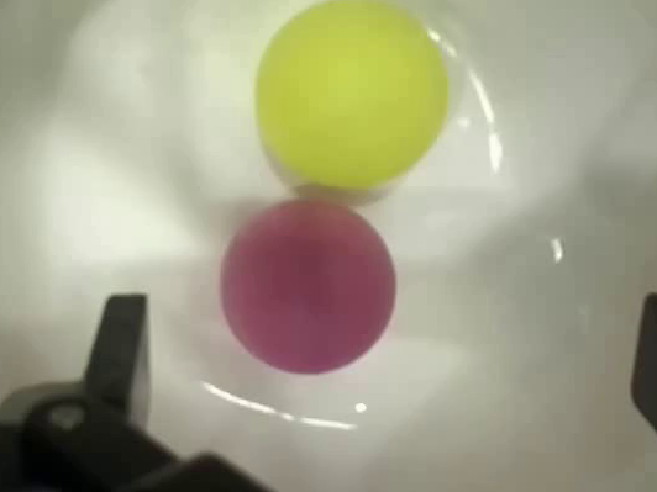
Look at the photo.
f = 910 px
deep white bowl in frame	YES
depth of the yellow ball (millimetres)	174
the spot at pixel [195, 121] camera depth (millimetres)	204
purple ball position in the image	[308, 286]
front-most of the spot at pixel [16, 180], the spot at pixel [523, 327]	spot at pixel [16, 180]
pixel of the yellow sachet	no yellow sachet visible
